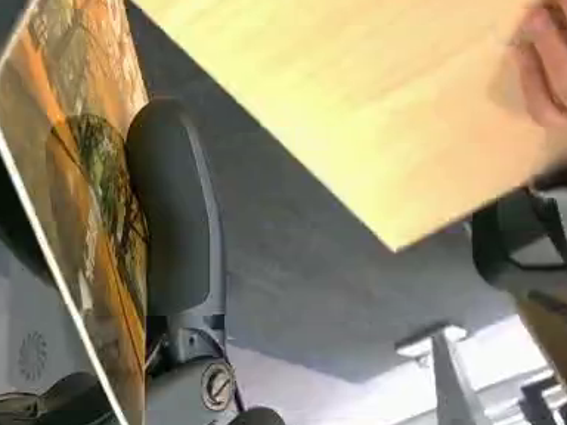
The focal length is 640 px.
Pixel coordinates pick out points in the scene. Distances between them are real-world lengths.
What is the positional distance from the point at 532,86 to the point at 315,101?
13.6 cm

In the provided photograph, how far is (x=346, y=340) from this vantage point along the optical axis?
10.232ft

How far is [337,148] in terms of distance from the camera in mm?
431

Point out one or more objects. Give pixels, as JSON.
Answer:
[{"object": "card", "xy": [81, 136]}]

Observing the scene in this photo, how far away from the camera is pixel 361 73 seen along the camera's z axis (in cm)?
37.9

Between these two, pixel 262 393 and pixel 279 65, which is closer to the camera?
pixel 279 65

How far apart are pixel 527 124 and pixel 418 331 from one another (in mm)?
2981

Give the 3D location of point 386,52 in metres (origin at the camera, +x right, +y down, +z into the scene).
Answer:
(0.053, -0.086, 0.373)

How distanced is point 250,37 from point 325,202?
1.705 meters

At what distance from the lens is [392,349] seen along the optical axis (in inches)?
136.38

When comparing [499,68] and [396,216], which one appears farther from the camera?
[396,216]

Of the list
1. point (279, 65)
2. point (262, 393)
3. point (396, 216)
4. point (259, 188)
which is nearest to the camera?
point (279, 65)

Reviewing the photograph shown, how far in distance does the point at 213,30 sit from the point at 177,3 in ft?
0.085

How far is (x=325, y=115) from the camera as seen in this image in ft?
1.307

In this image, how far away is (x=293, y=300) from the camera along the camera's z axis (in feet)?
8.376

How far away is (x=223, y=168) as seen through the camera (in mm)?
1686

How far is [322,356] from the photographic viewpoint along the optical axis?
127.26 inches

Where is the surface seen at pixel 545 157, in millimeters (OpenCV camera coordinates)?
(197, -41, 548)
